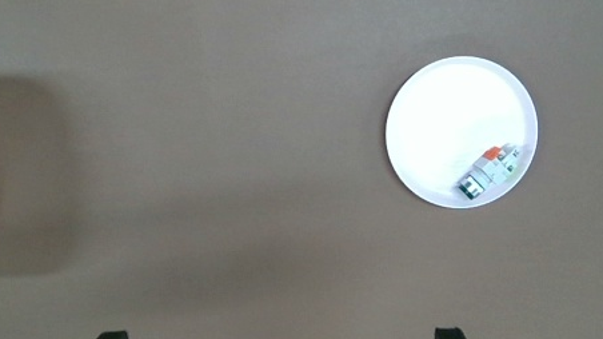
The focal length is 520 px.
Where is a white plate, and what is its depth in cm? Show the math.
Position in the image: (463, 106)
Endpoints: (461, 56), (461, 207)
Apparent size = 207 - 56 = 151 px
True size ≈ 18.4 cm
Depth = focal length · true size / apparent size = 520 · 18.4 / 151 = 63.4 cm
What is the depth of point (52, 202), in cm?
65.0
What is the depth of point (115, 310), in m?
0.664
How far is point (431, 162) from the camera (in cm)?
63.9
